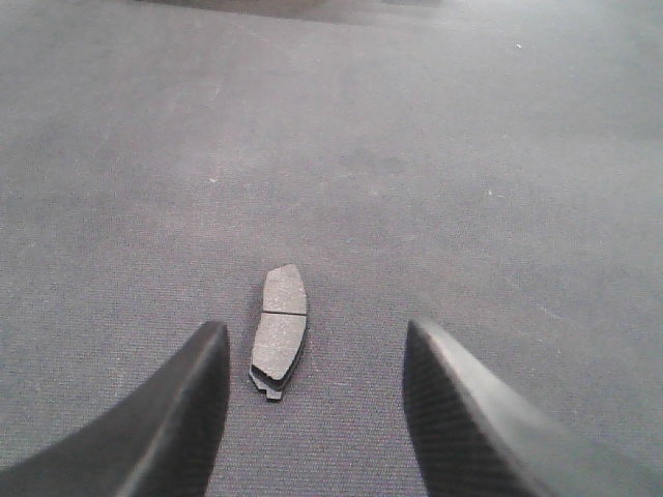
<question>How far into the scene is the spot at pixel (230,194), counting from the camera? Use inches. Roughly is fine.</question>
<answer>It's roughly 19 in from the lens.</answer>
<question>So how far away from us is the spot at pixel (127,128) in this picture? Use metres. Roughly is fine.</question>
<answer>Maybe 0.54 m.</answer>
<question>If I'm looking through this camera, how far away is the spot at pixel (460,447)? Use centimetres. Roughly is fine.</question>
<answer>Roughly 9 cm.</answer>
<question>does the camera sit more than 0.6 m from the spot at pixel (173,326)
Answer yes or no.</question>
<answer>no</answer>
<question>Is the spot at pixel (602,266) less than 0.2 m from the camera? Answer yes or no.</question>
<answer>no</answer>
